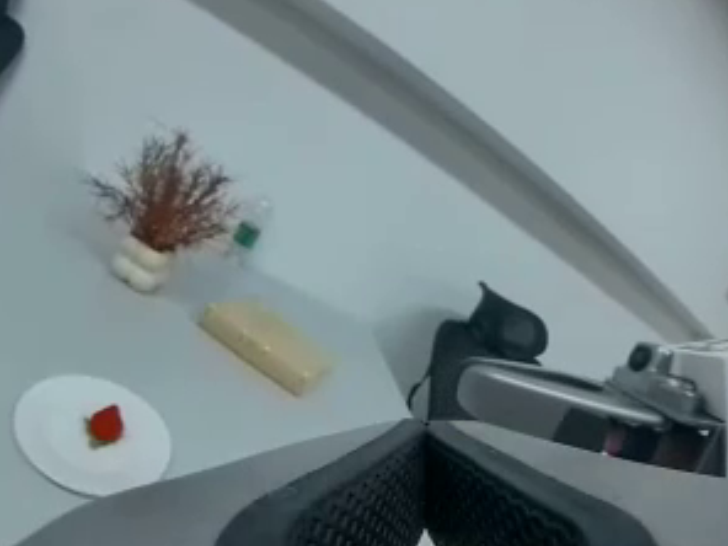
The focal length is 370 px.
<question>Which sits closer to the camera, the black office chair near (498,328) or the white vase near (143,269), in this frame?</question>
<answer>the white vase</answer>
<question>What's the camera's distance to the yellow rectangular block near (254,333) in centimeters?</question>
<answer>60.0 centimetres</answer>
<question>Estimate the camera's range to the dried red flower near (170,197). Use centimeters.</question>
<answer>53.1 centimetres</answer>
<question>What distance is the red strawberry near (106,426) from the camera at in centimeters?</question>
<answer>26.9 centimetres</answer>
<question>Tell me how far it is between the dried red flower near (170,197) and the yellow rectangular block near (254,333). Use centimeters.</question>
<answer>26.4 centimetres</answer>
